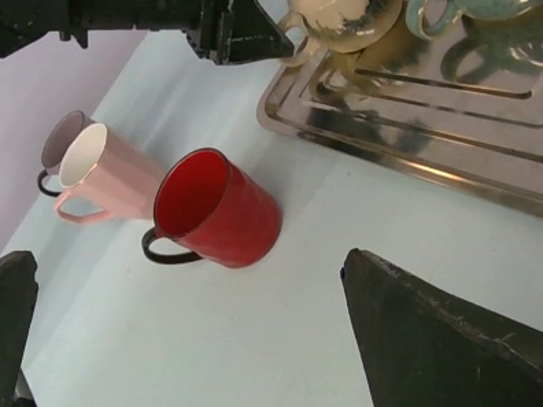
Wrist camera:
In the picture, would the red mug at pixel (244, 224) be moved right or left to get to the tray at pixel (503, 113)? right
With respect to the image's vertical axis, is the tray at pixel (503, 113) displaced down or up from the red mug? up
